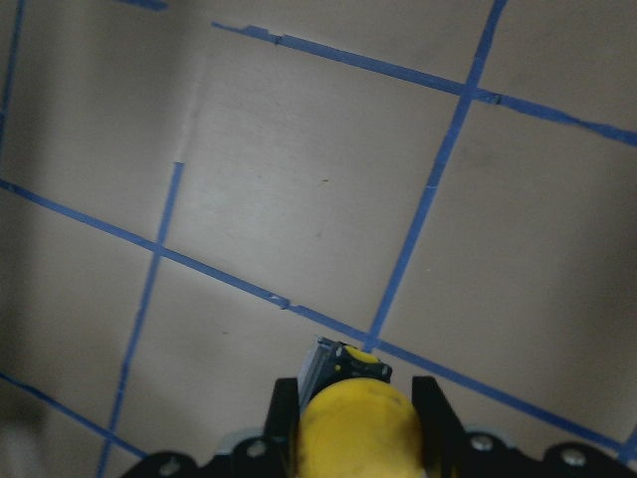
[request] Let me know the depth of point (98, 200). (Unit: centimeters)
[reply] Around 50.3 cm.
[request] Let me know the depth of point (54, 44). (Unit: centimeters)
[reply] Around 49.0 cm.
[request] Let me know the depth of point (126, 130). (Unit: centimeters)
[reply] Around 48.0 cm.
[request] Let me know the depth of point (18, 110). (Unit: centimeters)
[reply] Around 51.6 cm.
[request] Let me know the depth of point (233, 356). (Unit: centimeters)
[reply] Around 48.6 cm.
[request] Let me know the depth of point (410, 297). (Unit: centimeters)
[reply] Around 42.5 cm.
